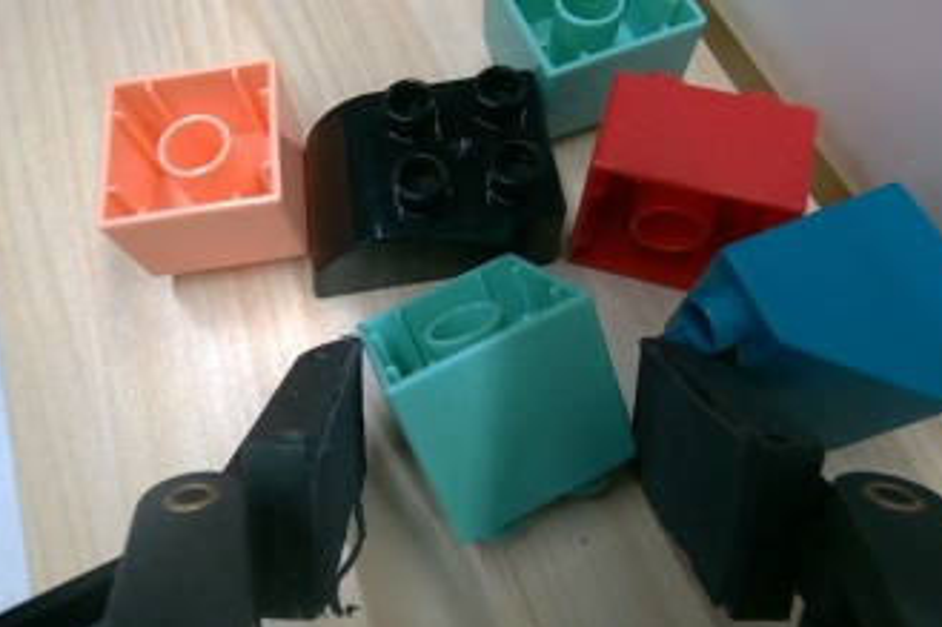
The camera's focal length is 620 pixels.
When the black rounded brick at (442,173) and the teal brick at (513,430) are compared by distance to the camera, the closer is the teal brick.
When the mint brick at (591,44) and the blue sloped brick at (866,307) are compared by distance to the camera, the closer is the blue sloped brick.
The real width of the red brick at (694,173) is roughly 3 centimetres.
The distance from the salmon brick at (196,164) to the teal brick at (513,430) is 8 centimetres.
